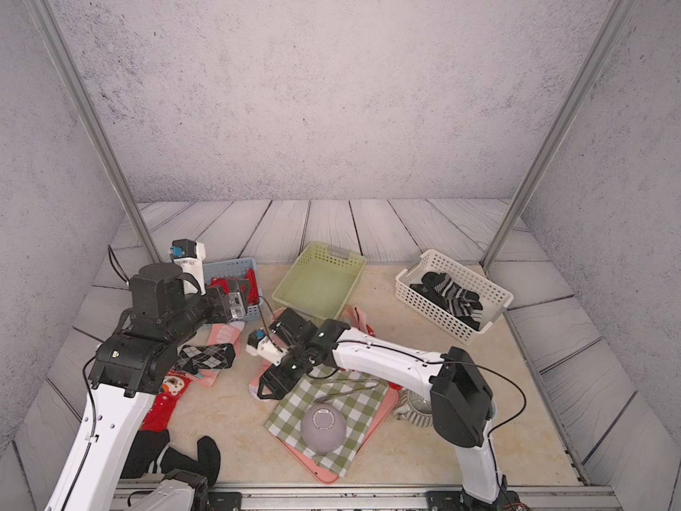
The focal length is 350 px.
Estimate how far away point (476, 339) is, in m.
1.000
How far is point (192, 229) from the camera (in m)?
1.166
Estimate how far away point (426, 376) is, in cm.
50.9
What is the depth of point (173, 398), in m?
0.905
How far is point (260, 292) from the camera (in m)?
1.050
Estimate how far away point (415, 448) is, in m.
0.834
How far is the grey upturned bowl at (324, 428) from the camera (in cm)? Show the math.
Edge pixels: (300, 428), (347, 428)
Actual span ≈ 11.5 cm
Span in the image = 347 - 300 = 47 px
Distance = focal length * actual span / span in the image = 350 * 11.5 / 47 = 85.6 cm
